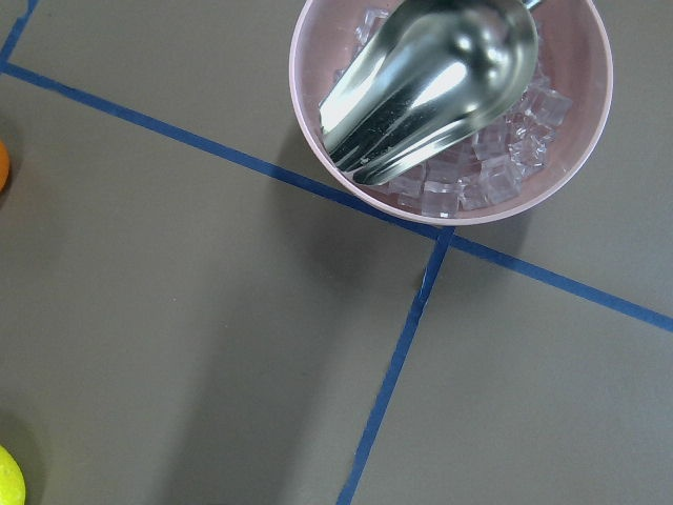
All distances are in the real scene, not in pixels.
Prompt: How far are point 436,433 and point 2,280 from each other?
Response: Straight line: 36.0 cm.

Prompt: Report the depth value at point 534,476.
Response: That's 35.9 cm.

Prompt: What is the depth value of point 8,190?
Response: Depth: 39.5 cm.

Prompt: distance point 340,21 and point 8,190
Response: About 29.7 cm.

Prompt: how far apart point 401,342 and point 534,476
Response: roughly 13.7 cm

